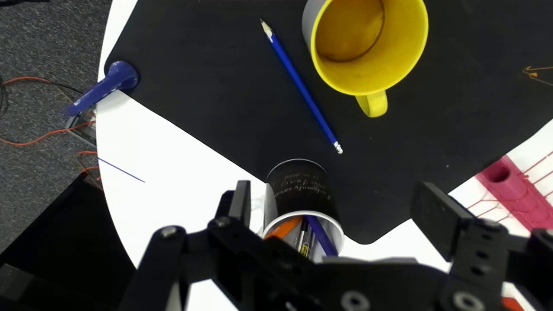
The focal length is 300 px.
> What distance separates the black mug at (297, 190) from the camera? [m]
Roughly 0.324 m.
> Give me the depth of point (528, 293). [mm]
About 108 mm from the camera.
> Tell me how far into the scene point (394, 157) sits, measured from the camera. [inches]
Looks like 14.8 in.
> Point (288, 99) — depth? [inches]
About 13.3 in.
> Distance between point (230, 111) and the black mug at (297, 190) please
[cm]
That's roughly 12.0 cm.
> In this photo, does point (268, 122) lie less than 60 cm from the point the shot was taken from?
yes
